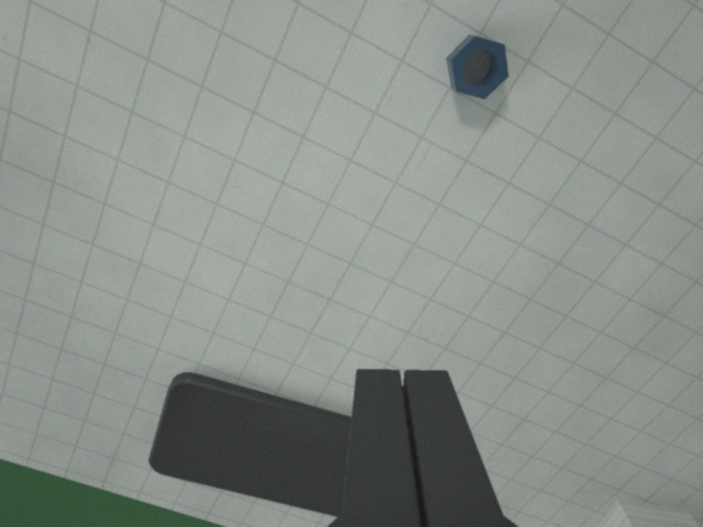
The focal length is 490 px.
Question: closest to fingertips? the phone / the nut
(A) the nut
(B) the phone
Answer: (A)

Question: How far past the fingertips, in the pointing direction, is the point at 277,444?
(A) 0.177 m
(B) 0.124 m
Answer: (B)

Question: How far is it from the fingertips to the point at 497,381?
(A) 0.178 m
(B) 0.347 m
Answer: (A)

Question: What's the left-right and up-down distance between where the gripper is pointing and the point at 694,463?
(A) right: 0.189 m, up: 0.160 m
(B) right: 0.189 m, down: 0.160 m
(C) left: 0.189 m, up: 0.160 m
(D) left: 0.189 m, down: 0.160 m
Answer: (B)

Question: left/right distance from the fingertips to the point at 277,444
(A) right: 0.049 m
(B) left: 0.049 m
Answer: (B)

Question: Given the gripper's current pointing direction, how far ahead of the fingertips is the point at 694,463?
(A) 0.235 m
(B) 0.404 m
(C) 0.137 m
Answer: (C)

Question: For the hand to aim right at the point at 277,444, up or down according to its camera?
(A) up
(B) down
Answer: (B)

